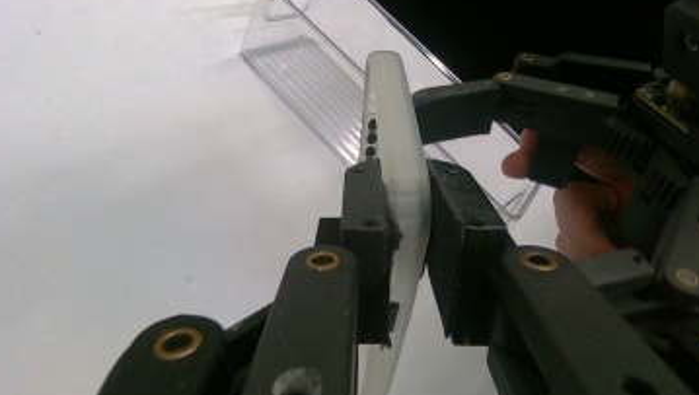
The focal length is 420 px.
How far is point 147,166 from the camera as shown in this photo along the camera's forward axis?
0.26m

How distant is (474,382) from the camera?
0.28 meters

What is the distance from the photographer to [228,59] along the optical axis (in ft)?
1.15

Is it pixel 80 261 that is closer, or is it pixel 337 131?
pixel 80 261

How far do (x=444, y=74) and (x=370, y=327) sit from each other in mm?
470

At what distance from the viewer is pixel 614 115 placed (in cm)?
16.1

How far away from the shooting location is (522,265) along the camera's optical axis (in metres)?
0.07

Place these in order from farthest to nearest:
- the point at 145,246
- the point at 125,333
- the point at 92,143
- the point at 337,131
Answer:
the point at 337,131
the point at 92,143
the point at 145,246
the point at 125,333

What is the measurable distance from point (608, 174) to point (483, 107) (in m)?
0.07

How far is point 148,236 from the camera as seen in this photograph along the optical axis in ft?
0.78

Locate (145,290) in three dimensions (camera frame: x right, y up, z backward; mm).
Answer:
(-105, -48, -220)

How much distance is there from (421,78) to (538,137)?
0.31 meters

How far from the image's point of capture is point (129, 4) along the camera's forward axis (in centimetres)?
33.6

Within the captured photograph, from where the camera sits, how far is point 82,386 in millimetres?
186

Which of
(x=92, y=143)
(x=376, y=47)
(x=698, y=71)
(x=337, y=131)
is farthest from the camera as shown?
(x=376, y=47)

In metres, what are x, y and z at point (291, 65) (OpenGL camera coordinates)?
(-0.052, 0.120, -0.381)

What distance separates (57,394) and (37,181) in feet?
0.36

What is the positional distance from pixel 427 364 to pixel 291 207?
0.14 m

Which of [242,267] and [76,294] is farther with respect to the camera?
[242,267]

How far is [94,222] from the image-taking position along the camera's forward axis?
0.23 m

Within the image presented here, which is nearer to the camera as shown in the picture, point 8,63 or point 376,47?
point 8,63

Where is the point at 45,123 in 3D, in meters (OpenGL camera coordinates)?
(-0.177, 0.043, -0.248)

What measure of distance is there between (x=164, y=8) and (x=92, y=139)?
0.15 meters
